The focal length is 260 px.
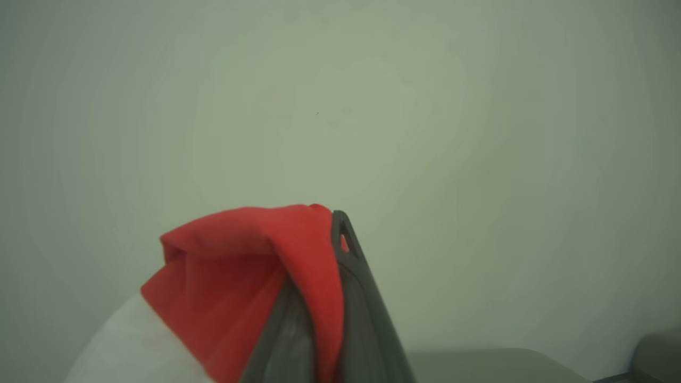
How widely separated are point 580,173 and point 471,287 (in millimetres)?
410

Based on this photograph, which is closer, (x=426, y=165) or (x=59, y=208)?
(x=59, y=208)

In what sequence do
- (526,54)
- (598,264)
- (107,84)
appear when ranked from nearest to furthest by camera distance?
(107,84)
(526,54)
(598,264)

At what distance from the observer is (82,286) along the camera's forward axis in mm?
456

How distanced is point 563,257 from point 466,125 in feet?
1.643

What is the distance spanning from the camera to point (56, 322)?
0.453 meters

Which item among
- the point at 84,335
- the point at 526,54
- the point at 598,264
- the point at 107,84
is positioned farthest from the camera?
the point at 598,264

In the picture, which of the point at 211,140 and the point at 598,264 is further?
the point at 598,264

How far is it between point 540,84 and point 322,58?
0.509 meters

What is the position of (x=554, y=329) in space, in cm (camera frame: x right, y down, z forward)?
(67.6, 38.4, 80.5)

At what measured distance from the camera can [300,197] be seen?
0.539 m

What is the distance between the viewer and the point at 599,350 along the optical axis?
0.865m

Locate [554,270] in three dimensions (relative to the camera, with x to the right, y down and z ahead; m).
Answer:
(0.615, 0.177, 0.737)

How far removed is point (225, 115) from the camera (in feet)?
1.547

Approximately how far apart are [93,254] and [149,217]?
0.117 m

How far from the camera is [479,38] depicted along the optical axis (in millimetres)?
550

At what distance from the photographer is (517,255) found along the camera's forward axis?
702 millimetres

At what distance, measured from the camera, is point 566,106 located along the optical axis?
0.621 m

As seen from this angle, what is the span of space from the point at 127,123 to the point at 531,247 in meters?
0.952

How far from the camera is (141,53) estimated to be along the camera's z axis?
41.5 centimetres

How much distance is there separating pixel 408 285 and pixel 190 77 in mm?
635

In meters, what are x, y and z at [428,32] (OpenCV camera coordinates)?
(0.175, -0.360, 0.526)
